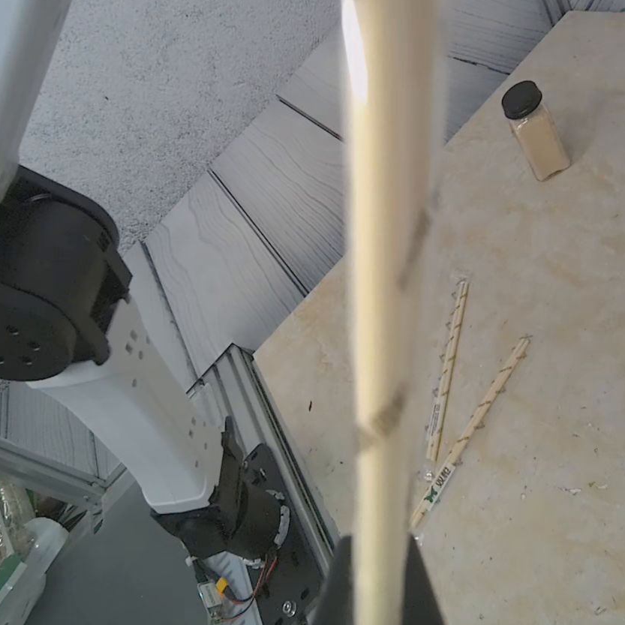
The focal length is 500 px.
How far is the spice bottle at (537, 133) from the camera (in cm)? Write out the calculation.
Actual size ≈ 10.7 cm
Edge pixels: (514, 85), (557, 172)
Size in the image = √((557 - 514)² + (172 - 85)²) = 97 px
Distance = focal length · actual size / size in the image = 500 · 10.7 / 97 = 55.2 cm
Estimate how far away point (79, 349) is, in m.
0.275
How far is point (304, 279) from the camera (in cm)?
77.5
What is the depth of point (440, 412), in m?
0.502
